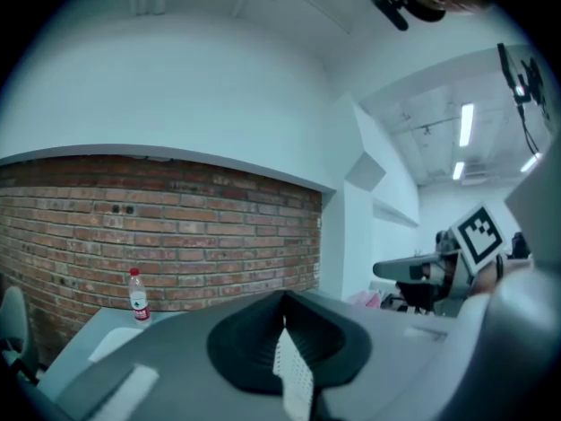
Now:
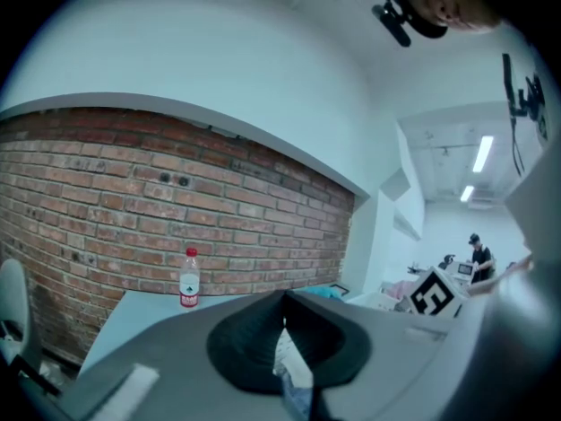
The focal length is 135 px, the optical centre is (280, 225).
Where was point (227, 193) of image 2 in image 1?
[166, 214]
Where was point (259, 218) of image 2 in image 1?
[201, 234]
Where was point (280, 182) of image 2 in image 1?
[221, 194]
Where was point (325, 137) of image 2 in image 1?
[260, 138]
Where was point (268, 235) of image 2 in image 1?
[214, 250]
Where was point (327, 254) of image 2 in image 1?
[294, 261]
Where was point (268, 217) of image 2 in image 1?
[211, 232]
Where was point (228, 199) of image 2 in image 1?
[167, 220]
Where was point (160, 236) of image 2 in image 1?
[118, 259]
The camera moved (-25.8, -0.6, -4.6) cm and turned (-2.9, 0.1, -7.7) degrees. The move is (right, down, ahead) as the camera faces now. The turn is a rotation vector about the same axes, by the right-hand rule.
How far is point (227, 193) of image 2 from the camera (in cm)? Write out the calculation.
Match in image 1: (166, 214)
Lens distortion: too large to triangulate
Depth by eye ≈ 51.0 cm
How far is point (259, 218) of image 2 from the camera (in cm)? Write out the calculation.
Match in image 1: (201, 234)
Lens distortion: too large to triangulate
Depth by eye ≈ 59.2 cm
